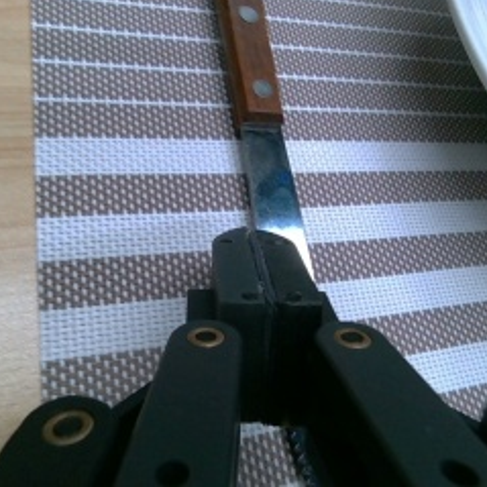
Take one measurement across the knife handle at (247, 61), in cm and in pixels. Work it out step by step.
True size ≈ 1.3 cm
Edges: (229, 65), (271, 58)
Size in the image = √((271 - 229)² + (65 - 58)²) = 43 px
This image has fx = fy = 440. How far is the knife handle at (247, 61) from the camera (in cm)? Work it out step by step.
Distance from the camera = focal length × true size / size in the image = 440 × 1.3 / 43 = 13.3 cm
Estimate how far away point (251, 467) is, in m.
0.084
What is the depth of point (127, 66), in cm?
13.1
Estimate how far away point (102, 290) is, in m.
0.105
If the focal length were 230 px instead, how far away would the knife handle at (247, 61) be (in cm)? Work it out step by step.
Distance from the camera = focal length × true size / size in the image = 230 × 1.3 / 43 = 7.0 cm
